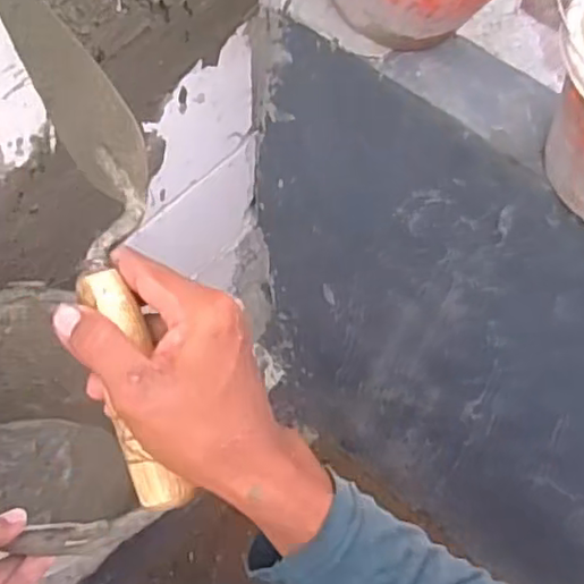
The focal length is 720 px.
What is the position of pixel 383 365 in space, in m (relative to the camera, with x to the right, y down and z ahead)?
(0.150, 0.119, 1.208)

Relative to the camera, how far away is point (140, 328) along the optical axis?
378 mm

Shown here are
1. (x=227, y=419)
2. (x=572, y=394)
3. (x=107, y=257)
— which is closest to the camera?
(x=227, y=419)

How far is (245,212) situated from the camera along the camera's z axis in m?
1.111

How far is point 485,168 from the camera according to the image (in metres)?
0.759

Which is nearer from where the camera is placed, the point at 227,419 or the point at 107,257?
the point at 227,419

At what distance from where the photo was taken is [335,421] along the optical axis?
60.13 inches

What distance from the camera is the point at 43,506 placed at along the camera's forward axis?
0.676 metres

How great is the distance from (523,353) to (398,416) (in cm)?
38.4

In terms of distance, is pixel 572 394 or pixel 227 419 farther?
pixel 572 394

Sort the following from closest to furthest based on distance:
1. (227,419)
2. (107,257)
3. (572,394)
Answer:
(227,419), (107,257), (572,394)

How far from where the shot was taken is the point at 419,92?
2.513ft

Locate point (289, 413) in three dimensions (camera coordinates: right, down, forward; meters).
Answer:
(-0.007, 0.257, 1.570)

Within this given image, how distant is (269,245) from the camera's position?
116.9 centimetres

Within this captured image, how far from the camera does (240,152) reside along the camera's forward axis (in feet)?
3.213

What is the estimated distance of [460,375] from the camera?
1075 mm

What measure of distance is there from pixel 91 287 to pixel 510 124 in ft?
1.745

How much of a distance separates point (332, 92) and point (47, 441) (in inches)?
19.67

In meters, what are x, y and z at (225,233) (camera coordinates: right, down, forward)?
(-0.102, -0.091, 1.084)

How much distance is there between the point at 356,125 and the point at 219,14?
0.211 m

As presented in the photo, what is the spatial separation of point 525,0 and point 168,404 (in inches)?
32.36

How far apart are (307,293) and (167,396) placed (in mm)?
876
